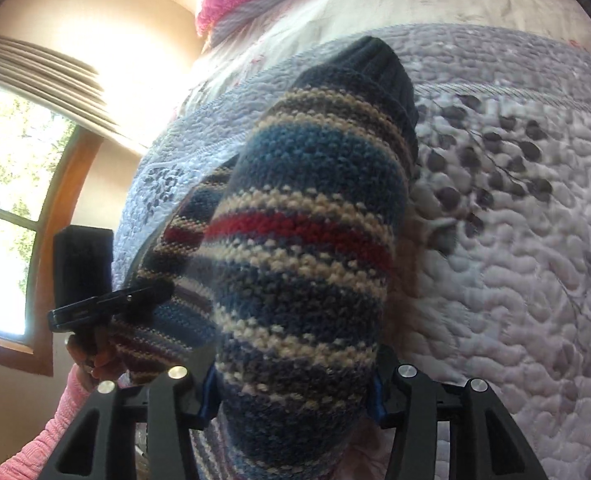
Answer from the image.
Q1. Which is farther out, pixel 426,79 or pixel 475,270? Format: JSON
A1. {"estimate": "pixel 426,79"}

Q2. hey which is further back, pixel 115,77 or pixel 292,199
Format: JSON
A2. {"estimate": "pixel 115,77"}

Q3. From this vantage point, how far off is pixel 250,462 (millimetres)? Format: JSON
A3. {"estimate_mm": 71}

Q4. Please tell me the depth of pixel 94,287 as seen from the camera. Answer in millimetres. Format: JSON
A4. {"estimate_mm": 206}

Q5. How distant is pixel 426,79 from pixel 115,77 (millimetres)? Format: JSON
A5. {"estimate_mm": 1626}

Q6. Camera-to-pixel 372,258 range (millimetres)? Format: JSON
A6. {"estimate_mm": 82}

Q7. I want to know how far pixel 292,199 is from pixel 475,270. Answer in millimetres. Format: JSON
A7. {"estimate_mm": 148}

